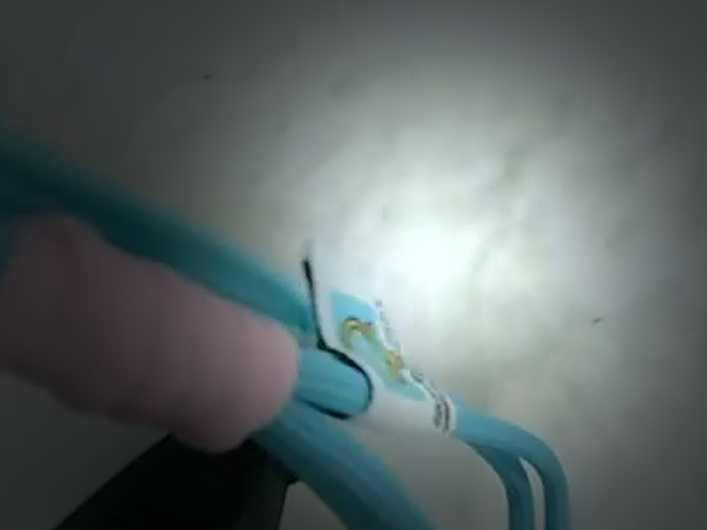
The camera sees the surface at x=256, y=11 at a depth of 32.0 cm.
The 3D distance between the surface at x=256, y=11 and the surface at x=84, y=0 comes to 8.1 cm.
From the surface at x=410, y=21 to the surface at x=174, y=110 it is 9.6 cm.
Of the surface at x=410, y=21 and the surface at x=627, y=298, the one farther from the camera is the surface at x=410, y=21.
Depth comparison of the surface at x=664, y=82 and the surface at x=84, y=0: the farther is the surface at x=84, y=0.
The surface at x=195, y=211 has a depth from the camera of 27.6 cm.
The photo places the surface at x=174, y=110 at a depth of 30.1 cm.
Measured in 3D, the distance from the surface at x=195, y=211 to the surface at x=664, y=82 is 16.6 cm.
